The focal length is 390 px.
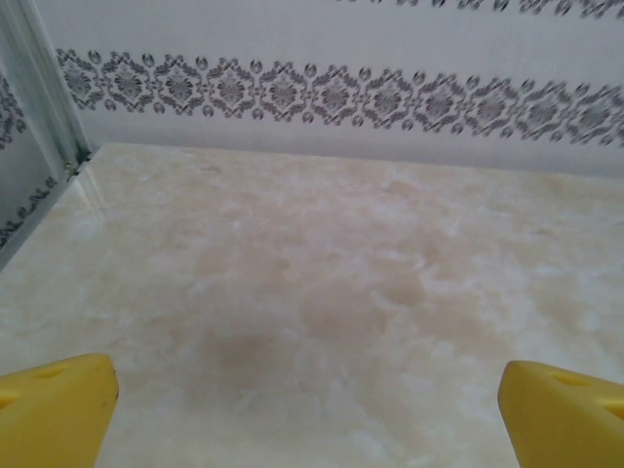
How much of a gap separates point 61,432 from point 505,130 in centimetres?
50.6

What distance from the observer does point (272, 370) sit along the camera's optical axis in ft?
0.91

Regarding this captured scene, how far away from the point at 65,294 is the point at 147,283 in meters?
0.07

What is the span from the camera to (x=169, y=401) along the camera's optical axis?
25.9cm

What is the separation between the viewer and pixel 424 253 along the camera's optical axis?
0.37 m

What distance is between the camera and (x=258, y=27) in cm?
39.5

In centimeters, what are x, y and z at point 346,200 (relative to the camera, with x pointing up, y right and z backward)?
(4.0, 4.5, -41.8)

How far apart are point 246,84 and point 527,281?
14.05 inches

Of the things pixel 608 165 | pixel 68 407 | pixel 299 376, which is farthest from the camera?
pixel 608 165

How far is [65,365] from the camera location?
0.08 meters

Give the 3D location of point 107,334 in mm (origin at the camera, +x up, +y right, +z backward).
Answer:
(-75, -152, -293)

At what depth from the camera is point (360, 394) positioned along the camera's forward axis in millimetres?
268

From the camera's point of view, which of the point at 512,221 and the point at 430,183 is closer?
the point at 512,221

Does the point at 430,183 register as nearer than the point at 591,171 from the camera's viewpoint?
Yes

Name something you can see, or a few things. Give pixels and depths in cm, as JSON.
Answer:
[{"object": "back wall", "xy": [331, 93], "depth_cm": 43.8}]

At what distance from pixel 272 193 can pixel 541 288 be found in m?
0.28

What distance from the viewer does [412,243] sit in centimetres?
37.6

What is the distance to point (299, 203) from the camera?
16.24 inches
